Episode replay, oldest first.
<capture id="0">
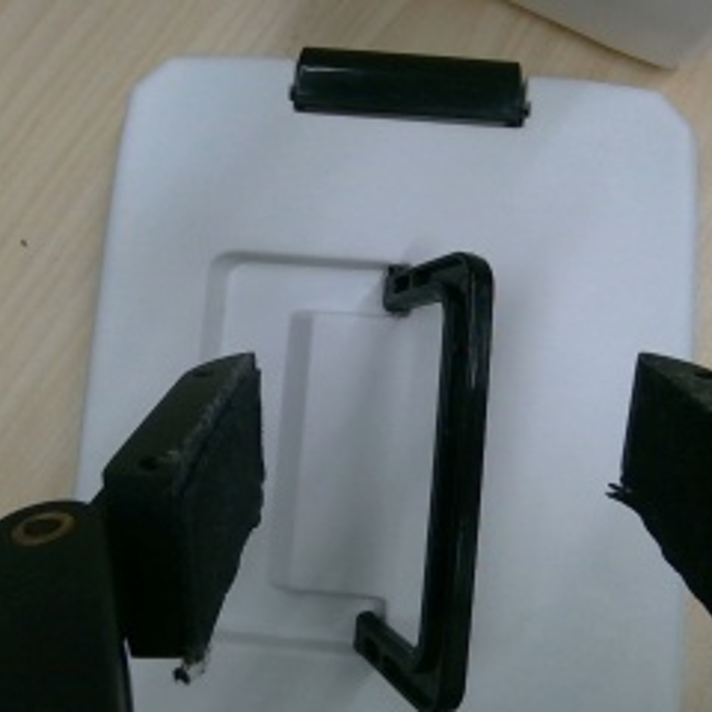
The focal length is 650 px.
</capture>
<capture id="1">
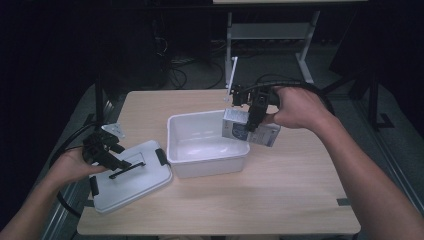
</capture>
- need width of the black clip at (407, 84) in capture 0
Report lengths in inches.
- 0.7 inches
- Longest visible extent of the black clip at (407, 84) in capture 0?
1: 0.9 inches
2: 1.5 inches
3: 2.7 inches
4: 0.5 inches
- 3: 2.7 inches
